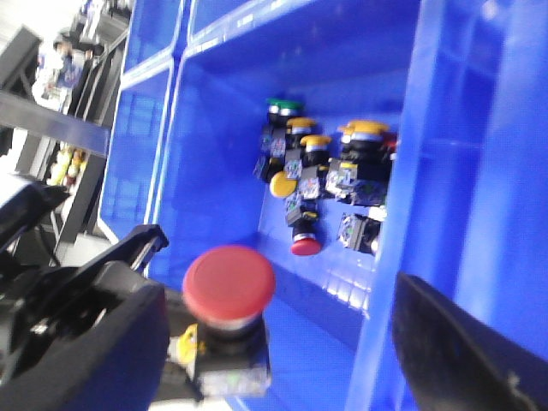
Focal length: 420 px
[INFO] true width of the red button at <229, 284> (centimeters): 3.8
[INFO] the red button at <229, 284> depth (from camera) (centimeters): 17.7
